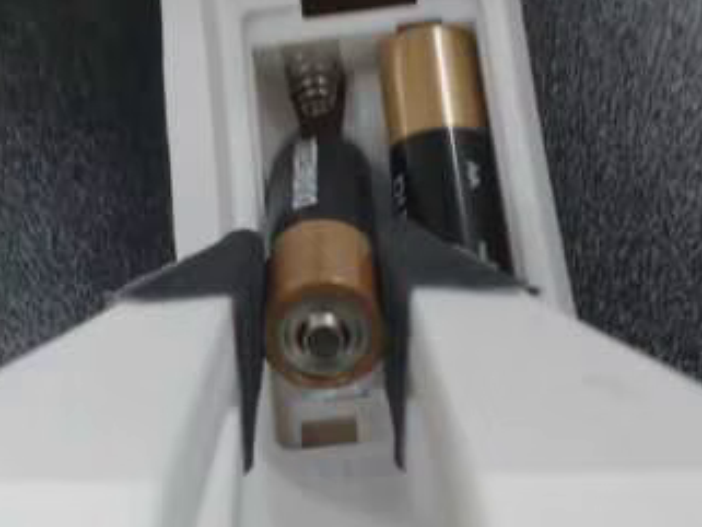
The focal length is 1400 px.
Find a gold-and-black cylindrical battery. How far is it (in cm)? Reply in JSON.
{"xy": [445, 184], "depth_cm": 18.0}
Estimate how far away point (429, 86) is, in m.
0.185
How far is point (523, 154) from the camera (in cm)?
17.8
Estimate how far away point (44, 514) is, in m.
0.067
